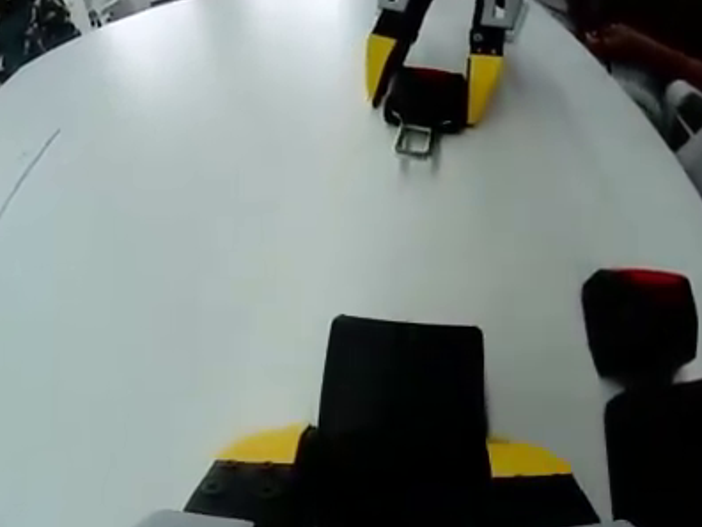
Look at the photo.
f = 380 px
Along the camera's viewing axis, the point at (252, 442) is 10 centimetres out.
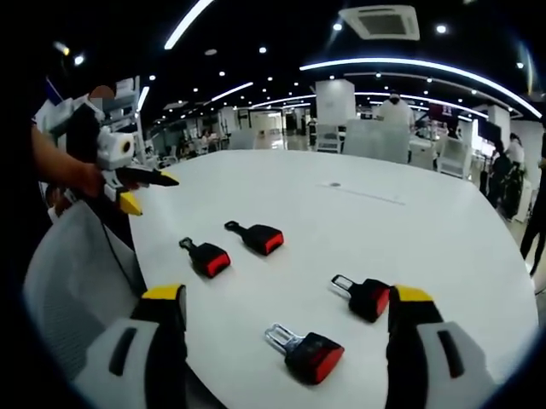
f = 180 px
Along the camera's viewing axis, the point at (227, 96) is 553 centimetres out.
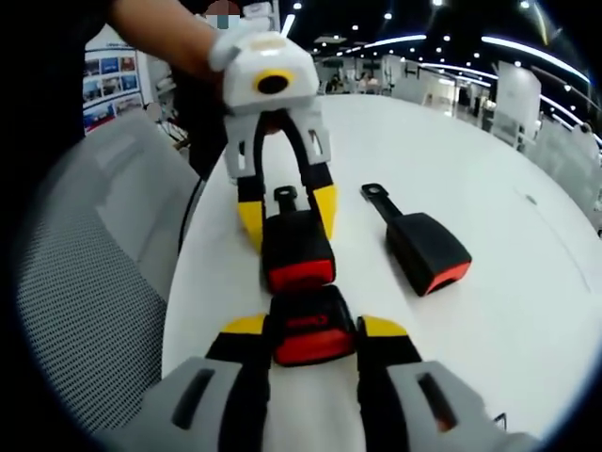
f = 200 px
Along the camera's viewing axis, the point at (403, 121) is 56 centimetres out.
